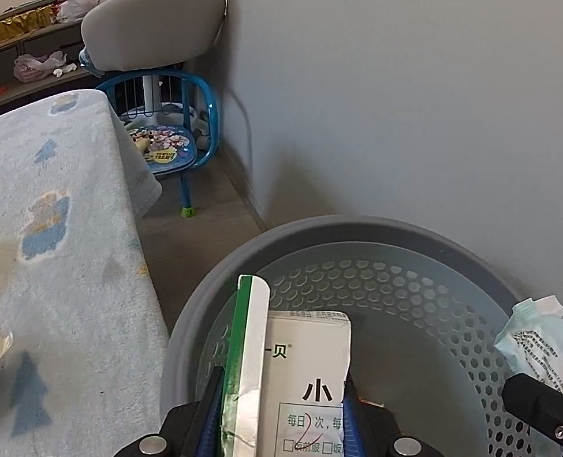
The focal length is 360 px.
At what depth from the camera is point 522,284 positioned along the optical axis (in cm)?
28.6

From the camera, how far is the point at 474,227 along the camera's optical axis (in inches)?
13.20

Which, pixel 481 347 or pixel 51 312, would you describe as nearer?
pixel 51 312

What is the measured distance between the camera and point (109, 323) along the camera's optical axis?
0.654 feet

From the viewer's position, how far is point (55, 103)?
45.6 centimetres

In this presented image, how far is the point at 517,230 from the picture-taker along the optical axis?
0.936 feet

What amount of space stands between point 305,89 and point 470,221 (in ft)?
1.228

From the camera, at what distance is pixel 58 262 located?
23.1 cm

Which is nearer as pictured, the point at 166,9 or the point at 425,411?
the point at 425,411

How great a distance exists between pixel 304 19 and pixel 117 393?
0.591 meters

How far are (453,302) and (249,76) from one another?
0.703m

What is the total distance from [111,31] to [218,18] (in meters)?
0.276

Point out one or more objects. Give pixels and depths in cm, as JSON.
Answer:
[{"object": "blue blanket-covered table", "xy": [59, 273], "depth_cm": 22.4}, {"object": "grey perforated waste basket", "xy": [394, 244], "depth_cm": 26.6}, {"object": "white wall", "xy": [510, 105], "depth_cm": 26.4}]

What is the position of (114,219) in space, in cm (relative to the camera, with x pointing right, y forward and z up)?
(-13.5, 26.8, 1.2)

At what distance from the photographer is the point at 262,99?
2.484ft

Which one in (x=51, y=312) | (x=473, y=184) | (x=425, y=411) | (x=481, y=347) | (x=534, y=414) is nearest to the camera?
(x=534, y=414)

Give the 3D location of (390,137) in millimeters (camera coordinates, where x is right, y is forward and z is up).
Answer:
(136, 431, 120)

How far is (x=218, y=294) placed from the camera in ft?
0.631
